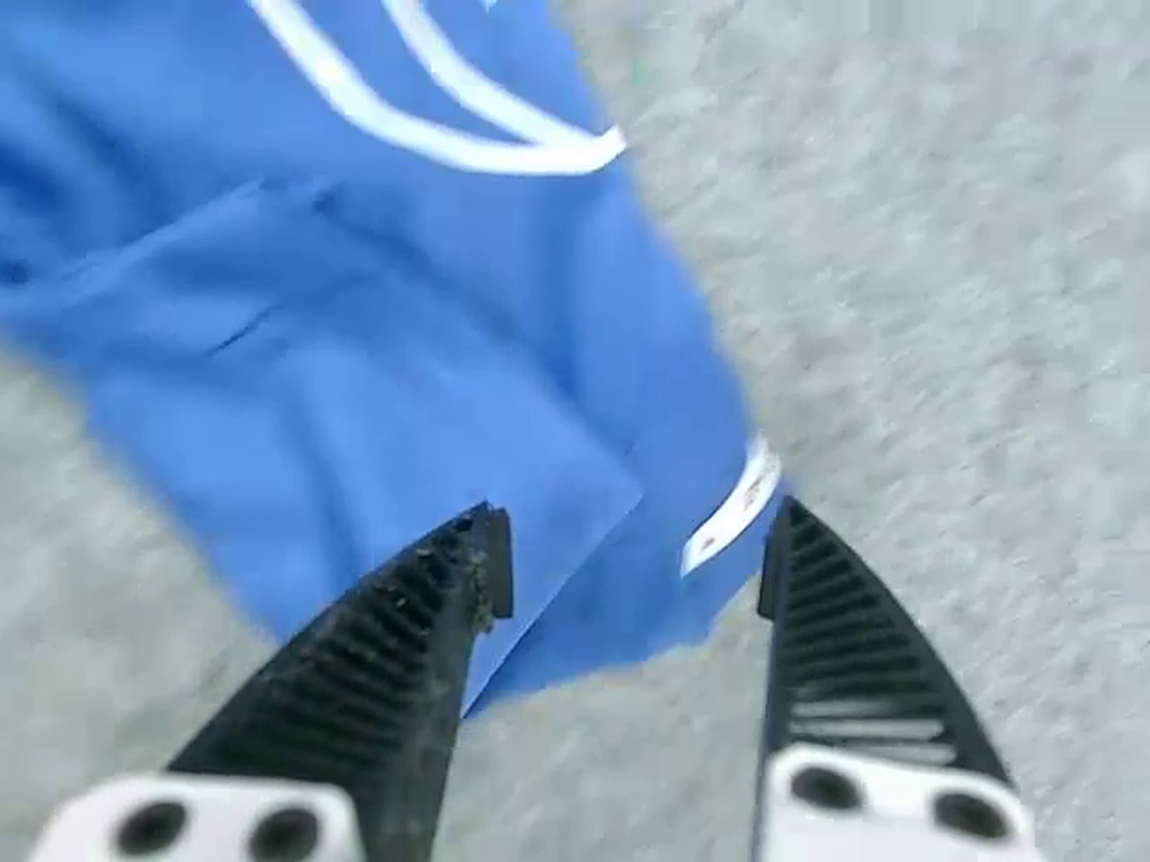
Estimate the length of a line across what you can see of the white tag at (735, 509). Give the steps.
Actual span ~ 3.7 cm
Edges: (700, 564), (772, 453)
Span in pixels = sqrt((772 - 700)**2 + (564 - 453)**2) = 132 px
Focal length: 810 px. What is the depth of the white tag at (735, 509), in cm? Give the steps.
Distance from the camera = focal length * actual span / span in pixels = 810 * 3.7 / 132 = 22.7 cm
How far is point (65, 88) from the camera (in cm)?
15.0
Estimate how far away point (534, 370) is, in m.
0.20
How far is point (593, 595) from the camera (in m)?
0.22
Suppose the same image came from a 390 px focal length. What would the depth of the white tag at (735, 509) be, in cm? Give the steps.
Distance from the camera = focal length * actual span / span in pixels = 390 * 3.7 / 132 = 10.9 cm
